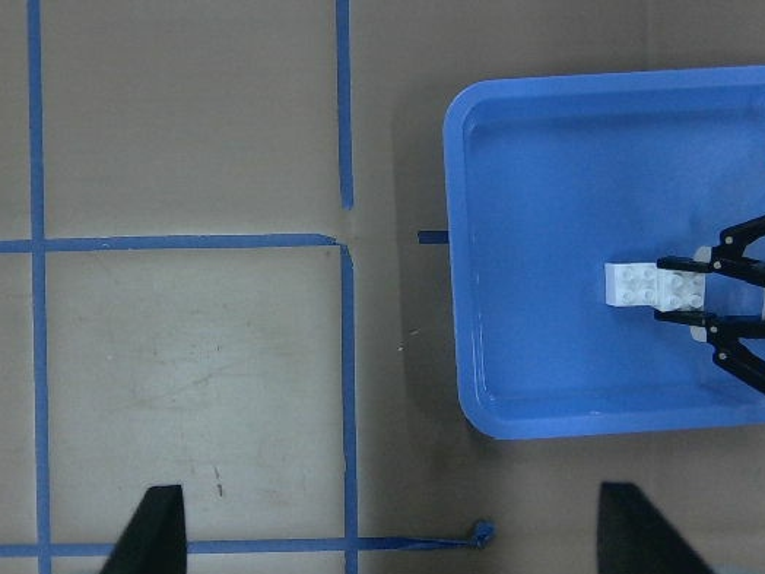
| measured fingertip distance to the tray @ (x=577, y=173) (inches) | 16.7 |
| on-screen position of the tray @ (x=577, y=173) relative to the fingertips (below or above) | above |
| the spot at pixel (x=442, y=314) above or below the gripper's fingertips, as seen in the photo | above |
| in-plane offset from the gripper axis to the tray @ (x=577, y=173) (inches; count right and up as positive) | 6.6, 2.9 |
